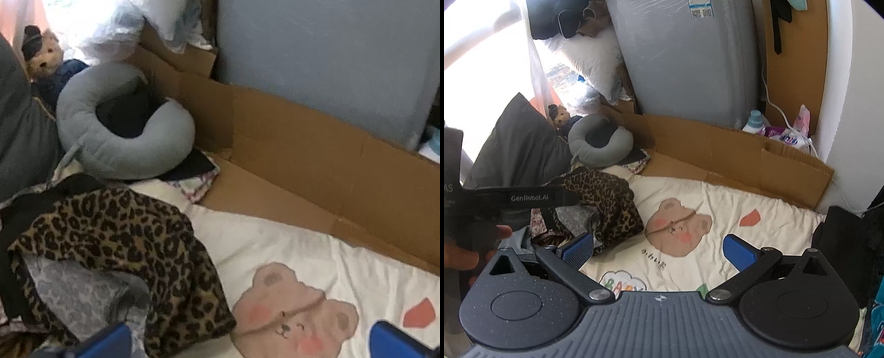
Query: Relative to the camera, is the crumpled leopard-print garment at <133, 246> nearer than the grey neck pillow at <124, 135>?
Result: Yes
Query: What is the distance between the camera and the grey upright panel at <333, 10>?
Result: Roughly 55.2 centimetres
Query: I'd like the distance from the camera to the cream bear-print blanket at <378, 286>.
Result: Roughly 64.9 centimetres
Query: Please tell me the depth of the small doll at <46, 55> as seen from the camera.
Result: Roughly 71.5 centimetres
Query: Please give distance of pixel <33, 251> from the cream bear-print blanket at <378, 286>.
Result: Roughly 61.3 centimetres
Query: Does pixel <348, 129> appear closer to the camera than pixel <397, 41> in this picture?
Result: No
